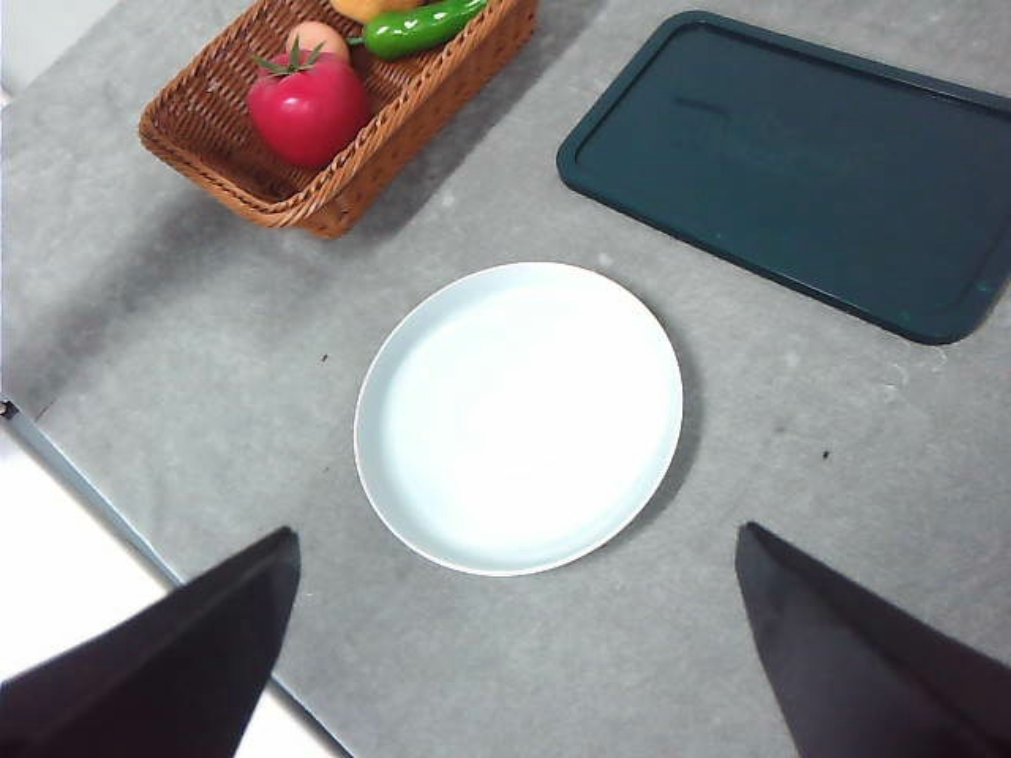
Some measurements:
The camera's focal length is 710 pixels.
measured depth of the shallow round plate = 40.3 centimeters.
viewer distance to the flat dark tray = 43.0 centimeters.
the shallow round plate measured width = 18.5 centimeters.
